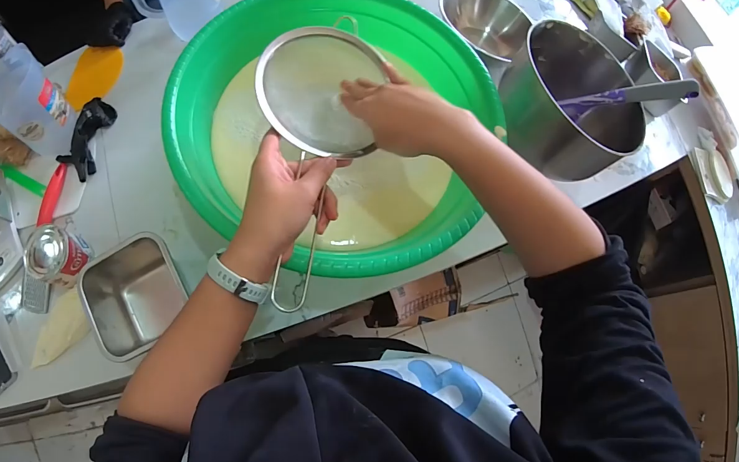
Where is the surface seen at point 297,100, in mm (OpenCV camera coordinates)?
(-74, -143, 398)

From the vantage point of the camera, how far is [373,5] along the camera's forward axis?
45.7 centimetres

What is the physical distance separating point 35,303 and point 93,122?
0.288 m

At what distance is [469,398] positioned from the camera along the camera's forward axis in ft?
0.762

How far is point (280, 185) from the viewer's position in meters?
0.302

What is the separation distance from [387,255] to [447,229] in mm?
69

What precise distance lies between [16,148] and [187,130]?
1.115 feet

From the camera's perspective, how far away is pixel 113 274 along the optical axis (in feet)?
1.320

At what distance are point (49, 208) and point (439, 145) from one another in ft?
1.723

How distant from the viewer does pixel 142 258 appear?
41.8 centimetres

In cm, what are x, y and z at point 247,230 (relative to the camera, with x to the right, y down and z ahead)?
(-9.9, -0.1, 30.1)

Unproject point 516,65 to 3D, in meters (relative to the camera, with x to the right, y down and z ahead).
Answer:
(0.201, -0.212, 0.443)

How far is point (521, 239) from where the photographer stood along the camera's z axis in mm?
315

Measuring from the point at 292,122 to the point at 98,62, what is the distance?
43.2cm

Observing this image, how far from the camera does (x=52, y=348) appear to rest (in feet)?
1.205

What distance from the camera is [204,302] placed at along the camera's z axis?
28.4 centimetres

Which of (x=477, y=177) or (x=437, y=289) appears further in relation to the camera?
(x=437, y=289)

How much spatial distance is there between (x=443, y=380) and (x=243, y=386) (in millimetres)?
146

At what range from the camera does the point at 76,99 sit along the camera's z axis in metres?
0.464
